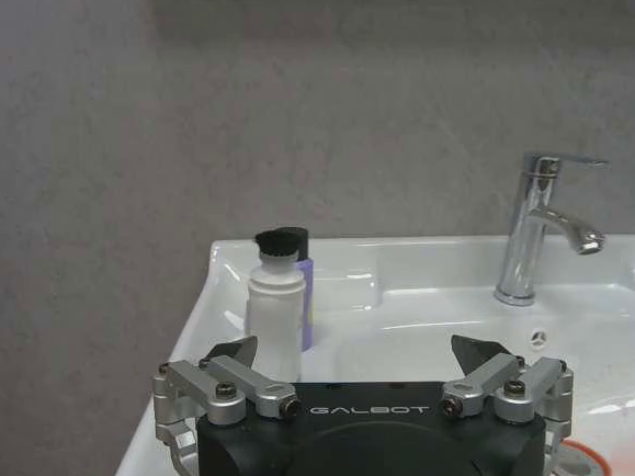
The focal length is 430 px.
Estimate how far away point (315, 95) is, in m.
0.533
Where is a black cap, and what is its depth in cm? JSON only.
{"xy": [276, 242], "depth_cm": 29.4}
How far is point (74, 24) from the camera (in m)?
0.484
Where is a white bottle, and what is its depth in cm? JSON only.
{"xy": [276, 283], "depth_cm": 28.8}
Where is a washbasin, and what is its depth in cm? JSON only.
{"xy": [393, 297], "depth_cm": 56.5}
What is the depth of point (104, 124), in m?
0.517
